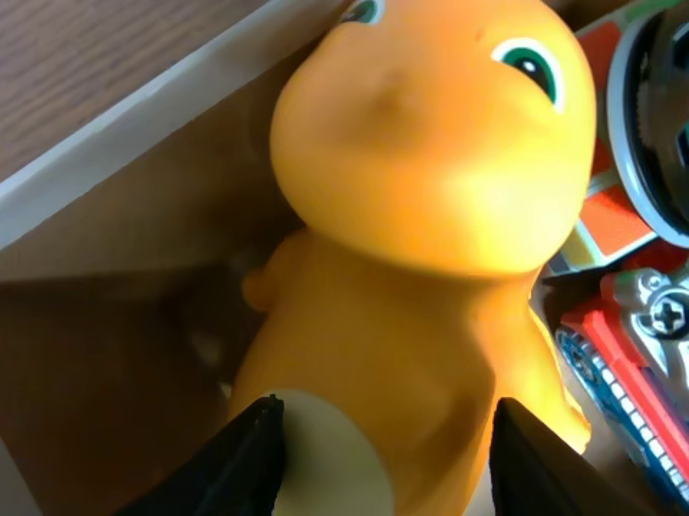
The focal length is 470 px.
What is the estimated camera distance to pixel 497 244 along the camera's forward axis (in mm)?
79

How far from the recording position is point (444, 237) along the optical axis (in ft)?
0.257

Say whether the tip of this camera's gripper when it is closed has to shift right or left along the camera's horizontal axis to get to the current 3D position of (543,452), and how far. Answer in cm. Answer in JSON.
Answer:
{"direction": "right", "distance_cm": 2.4}

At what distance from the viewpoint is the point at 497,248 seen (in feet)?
0.259

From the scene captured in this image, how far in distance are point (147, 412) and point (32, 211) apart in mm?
65

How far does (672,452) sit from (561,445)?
78 mm

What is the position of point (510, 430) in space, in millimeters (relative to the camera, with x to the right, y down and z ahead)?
(29, 30, 78)

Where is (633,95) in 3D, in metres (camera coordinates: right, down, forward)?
(0.056, -0.032, 0.086)

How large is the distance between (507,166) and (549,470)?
1.85 inches

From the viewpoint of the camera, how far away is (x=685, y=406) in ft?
0.347

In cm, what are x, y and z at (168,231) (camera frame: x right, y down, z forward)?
(-4.8, -0.7, 13.2)

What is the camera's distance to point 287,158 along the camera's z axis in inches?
3.29

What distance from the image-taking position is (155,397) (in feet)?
0.457

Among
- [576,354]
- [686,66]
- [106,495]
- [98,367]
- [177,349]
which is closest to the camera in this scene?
[686,66]

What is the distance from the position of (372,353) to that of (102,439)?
6.8 cm

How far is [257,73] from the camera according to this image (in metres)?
0.095

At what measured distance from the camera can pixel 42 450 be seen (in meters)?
0.093

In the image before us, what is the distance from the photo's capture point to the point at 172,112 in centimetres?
9.2

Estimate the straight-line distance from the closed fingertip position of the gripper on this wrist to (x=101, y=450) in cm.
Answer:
6.2

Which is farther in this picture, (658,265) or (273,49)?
(658,265)

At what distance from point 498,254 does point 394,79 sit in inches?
1.36

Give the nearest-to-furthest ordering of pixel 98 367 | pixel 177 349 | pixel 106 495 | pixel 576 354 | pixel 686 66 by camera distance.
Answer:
pixel 686 66
pixel 106 495
pixel 98 367
pixel 576 354
pixel 177 349

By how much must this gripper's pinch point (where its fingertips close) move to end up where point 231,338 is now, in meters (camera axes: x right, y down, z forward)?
(-0.048, -0.003, 0.084)

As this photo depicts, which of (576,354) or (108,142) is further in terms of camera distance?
(576,354)

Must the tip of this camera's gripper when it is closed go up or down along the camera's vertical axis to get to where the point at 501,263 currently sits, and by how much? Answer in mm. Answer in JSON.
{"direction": "up", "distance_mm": 33}

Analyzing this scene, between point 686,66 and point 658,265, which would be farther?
point 658,265

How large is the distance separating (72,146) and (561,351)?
5.99 inches
